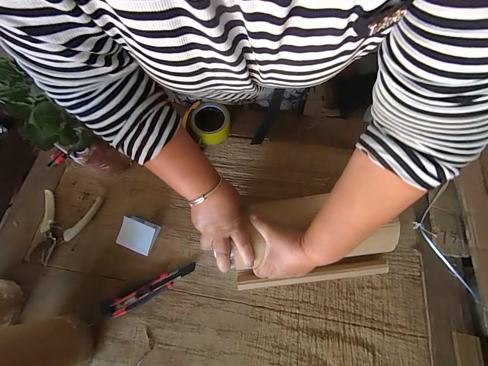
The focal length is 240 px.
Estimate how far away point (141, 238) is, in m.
0.495
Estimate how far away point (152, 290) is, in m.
0.462
